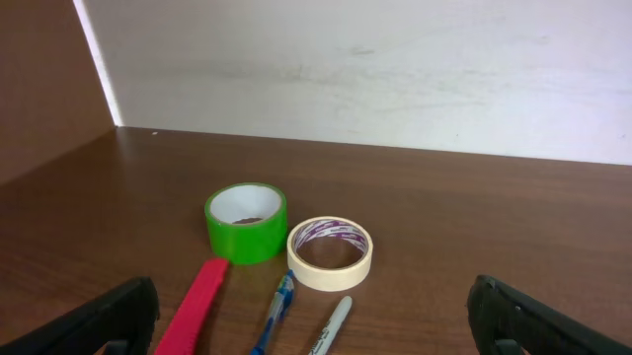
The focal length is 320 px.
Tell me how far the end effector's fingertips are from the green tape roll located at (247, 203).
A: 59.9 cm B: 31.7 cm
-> B: 31.7 cm
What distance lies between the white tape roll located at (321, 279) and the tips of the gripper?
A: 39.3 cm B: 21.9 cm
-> B: 21.9 cm
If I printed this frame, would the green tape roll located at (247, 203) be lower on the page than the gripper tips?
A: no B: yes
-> A: no
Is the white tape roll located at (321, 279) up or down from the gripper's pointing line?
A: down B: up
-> A: down
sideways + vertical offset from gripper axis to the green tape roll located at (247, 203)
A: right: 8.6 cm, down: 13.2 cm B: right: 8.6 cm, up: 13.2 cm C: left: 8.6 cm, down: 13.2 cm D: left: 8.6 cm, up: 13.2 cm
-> C: left: 8.6 cm, down: 13.2 cm
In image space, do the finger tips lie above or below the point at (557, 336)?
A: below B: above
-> B: above
